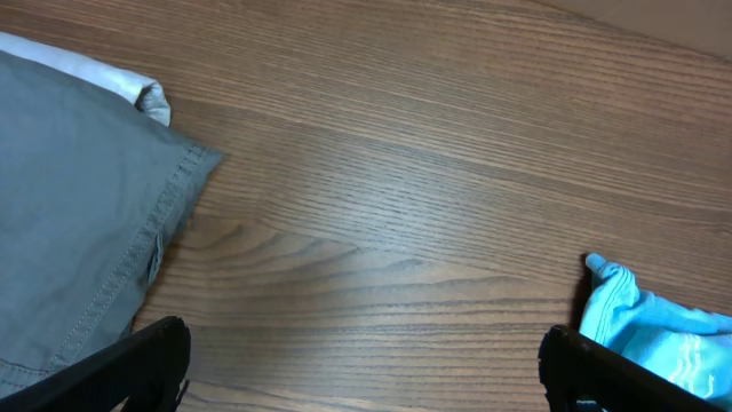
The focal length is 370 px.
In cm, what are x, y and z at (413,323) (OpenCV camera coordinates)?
(3.8, 9.6, 30.6)

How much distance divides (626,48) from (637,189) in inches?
5.38

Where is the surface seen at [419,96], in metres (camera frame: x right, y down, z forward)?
(0.044, -0.095, 0.319)

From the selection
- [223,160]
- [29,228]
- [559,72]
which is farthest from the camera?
[559,72]

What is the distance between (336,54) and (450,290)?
219mm

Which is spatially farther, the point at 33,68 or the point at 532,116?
the point at 532,116

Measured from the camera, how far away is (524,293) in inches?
12.72

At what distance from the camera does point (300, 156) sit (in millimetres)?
301

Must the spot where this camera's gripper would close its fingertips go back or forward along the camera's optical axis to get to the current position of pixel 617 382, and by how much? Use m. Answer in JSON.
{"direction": "back", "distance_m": 0.027}

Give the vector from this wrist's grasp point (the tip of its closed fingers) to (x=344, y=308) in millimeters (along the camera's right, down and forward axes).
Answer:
(-17, 47, 203)

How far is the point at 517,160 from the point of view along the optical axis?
1.083 ft

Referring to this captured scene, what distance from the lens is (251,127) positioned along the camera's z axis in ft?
0.972

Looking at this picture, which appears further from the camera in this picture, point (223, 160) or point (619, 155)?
point (619, 155)

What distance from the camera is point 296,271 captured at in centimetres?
29.4

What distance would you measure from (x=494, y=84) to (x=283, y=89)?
18.5 cm

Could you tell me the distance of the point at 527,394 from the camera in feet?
1.042

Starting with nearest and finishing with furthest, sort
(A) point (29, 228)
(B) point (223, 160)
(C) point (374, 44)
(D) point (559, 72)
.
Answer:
(A) point (29, 228), (B) point (223, 160), (C) point (374, 44), (D) point (559, 72)

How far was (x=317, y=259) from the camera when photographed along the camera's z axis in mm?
298

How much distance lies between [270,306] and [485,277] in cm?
18.0

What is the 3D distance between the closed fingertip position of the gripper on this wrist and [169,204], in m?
0.187

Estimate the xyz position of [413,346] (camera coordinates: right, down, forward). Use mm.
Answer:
(38, 114, 305)

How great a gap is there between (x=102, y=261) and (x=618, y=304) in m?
0.382

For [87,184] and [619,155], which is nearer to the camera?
[87,184]

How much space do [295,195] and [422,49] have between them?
0.549ft

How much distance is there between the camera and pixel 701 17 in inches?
14.56

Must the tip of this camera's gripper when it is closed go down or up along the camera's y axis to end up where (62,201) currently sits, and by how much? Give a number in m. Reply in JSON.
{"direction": "up", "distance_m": 0.037}

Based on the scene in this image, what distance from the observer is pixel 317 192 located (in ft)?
0.987
